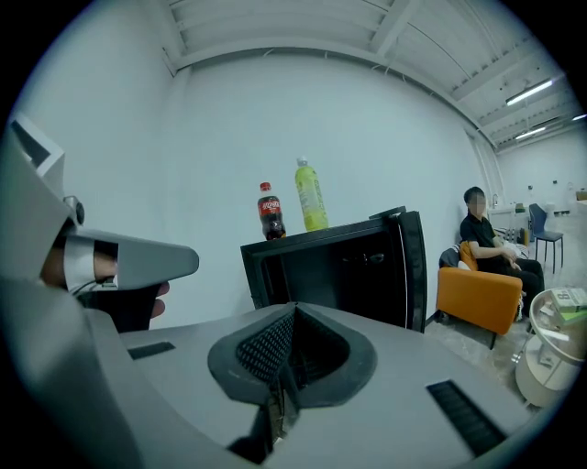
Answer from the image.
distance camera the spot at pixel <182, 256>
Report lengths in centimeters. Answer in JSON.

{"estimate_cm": 9.1}

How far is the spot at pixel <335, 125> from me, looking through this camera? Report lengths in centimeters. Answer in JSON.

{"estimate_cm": 72.7}

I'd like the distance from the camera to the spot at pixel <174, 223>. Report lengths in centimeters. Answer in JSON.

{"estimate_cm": 59.4}

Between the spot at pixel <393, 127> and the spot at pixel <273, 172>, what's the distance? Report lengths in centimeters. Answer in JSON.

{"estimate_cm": 105.5}

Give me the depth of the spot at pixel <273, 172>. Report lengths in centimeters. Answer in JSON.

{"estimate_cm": 67.2}

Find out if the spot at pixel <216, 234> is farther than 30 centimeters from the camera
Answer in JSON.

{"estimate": true}

